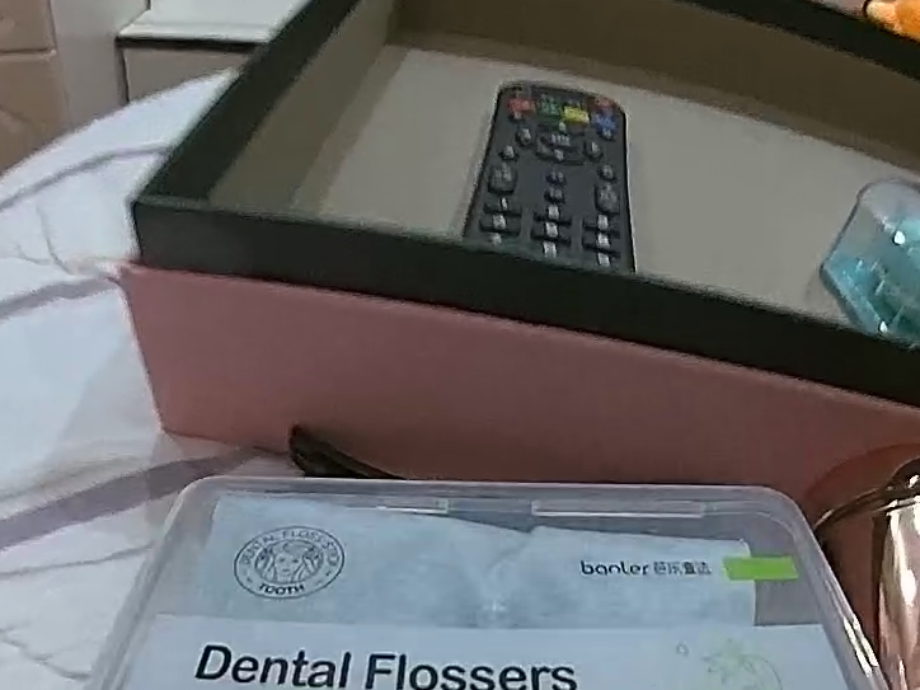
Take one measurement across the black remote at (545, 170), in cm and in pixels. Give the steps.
Actual size ≈ 4.2 cm
Edges: (481, 157), (627, 188)
Size in pixels = √((627 - 481)² + (188 - 157)²) = 149 px
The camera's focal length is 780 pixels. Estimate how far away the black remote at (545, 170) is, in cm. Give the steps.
Distance from the camera = focal length · actual size / size in pixels = 780 · 4.2 / 149 = 22.0 cm
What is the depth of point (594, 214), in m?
0.197
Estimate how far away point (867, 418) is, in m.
0.133
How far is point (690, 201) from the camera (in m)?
0.241
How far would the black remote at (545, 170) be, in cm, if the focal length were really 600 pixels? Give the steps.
Distance from the camera = focal length · actual size / size in pixels = 600 · 4.2 / 149 = 16.9 cm
